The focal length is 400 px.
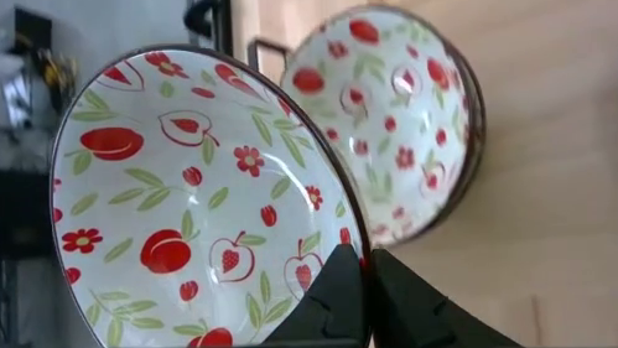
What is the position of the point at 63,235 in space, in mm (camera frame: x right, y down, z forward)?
(-88, 23, 148)

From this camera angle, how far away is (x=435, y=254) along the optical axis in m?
0.275

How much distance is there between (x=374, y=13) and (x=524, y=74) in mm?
103

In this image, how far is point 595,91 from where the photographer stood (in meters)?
0.219

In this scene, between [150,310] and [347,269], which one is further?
[150,310]

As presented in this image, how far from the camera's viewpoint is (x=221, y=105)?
137 mm

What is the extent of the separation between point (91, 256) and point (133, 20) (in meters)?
2.528

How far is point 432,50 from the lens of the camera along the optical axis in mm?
209

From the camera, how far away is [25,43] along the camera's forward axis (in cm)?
297.9

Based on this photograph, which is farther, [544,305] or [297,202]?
[544,305]

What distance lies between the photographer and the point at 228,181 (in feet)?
0.491

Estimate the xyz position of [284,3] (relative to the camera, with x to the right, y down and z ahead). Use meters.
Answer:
(-0.032, -0.225, 0.543)

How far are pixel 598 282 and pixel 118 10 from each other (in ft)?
9.074

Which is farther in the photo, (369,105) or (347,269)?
(369,105)

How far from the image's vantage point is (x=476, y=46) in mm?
262

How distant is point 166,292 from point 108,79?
7.8 centimetres

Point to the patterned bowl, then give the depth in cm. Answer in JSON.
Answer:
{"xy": [200, 204], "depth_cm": 15.5}

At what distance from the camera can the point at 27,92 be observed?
9.530 ft
